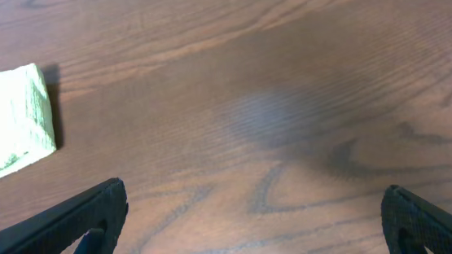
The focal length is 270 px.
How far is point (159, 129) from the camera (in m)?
0.325
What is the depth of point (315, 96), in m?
0.309
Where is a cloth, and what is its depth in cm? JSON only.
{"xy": [24, 132], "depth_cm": 31.8}
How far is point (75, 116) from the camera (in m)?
0.356
